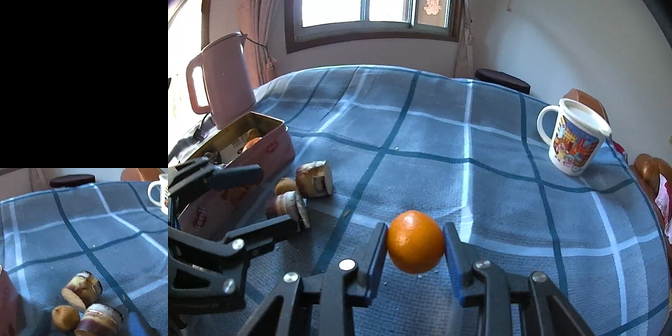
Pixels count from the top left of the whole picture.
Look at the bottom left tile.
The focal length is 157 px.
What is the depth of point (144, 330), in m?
0.086
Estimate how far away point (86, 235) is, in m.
0.273
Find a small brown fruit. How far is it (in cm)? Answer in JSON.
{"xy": [65, 317], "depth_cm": 13.3}
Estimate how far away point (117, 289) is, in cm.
18.1
